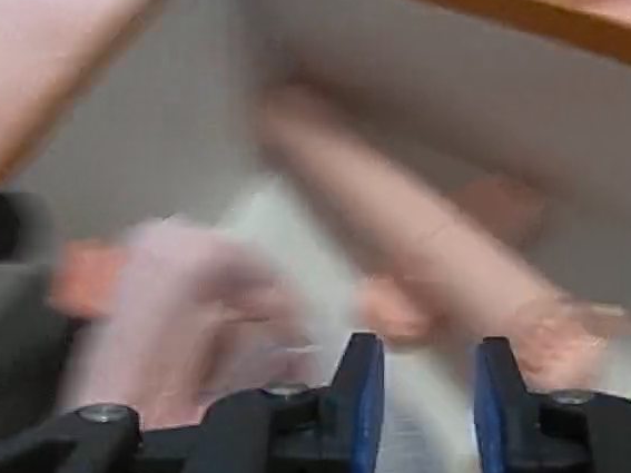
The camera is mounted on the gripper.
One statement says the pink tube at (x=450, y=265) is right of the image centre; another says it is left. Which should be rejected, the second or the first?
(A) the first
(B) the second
B
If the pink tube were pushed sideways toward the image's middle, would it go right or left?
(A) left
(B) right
A
